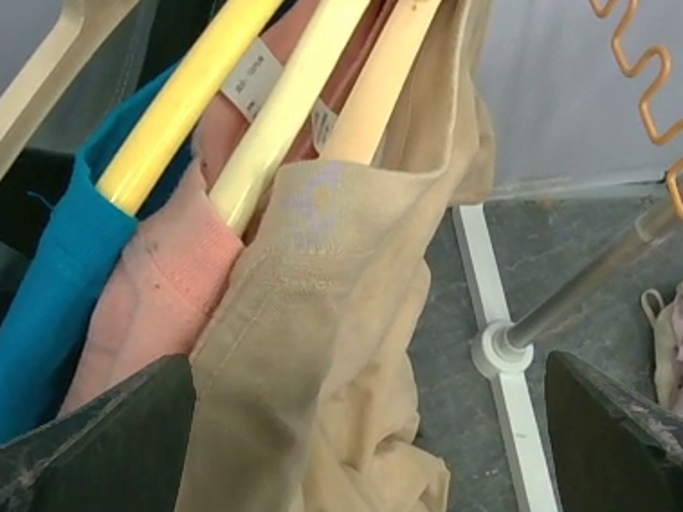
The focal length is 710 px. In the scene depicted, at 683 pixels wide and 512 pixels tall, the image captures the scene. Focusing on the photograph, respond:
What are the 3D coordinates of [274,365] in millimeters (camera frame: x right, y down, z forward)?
(-15, 24, 157)

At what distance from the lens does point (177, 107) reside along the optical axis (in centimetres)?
16.7

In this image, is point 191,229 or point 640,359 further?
point 640,359

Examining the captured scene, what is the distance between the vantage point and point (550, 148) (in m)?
0.765

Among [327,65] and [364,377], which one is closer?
[327,65]

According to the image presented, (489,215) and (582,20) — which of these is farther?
(489,215)

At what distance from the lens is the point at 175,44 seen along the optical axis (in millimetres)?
228

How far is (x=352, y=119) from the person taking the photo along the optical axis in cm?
17.2

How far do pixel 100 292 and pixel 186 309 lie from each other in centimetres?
2.5

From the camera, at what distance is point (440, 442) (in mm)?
645

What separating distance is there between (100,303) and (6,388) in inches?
1.12

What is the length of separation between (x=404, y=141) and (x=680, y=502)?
0.468 ft

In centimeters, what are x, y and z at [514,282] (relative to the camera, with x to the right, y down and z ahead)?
(19.0, 2.9, 76.2)

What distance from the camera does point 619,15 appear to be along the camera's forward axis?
586 mm

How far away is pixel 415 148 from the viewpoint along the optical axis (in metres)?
0.204

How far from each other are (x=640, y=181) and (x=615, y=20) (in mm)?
361

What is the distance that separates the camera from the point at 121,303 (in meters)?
0.153

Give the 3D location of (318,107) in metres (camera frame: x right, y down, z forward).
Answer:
(-0.006, -0.037, 0.176)

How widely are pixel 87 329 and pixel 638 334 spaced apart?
733 mm

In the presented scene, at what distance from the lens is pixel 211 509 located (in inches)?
6.69

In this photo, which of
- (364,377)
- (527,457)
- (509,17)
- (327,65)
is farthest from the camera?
(527,457)

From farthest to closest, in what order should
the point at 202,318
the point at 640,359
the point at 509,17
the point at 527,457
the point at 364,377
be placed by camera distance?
the point at 640,359, the point at 527,457, the point at 509,17, the point at 364,377, the point at 202,318

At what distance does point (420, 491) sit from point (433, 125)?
0.392 m
